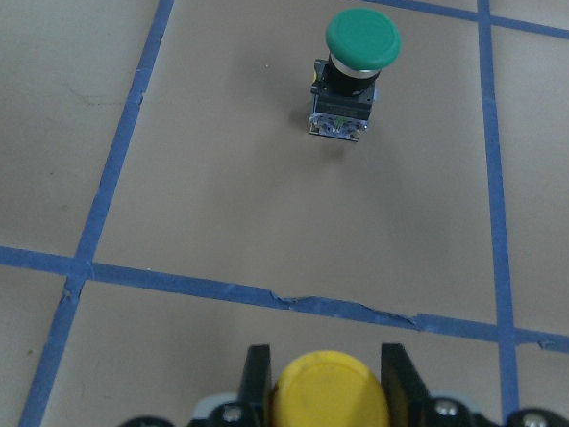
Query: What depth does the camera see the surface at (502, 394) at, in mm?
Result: ~236 mm
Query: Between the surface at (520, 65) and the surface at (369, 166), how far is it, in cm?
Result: ~14.8 cm
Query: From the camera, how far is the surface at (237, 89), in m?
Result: ~0.295 m
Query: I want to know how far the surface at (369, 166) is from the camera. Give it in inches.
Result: ~11.1 in
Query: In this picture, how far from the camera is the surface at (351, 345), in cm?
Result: ~24.0 cm
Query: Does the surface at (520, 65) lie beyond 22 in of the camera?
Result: no
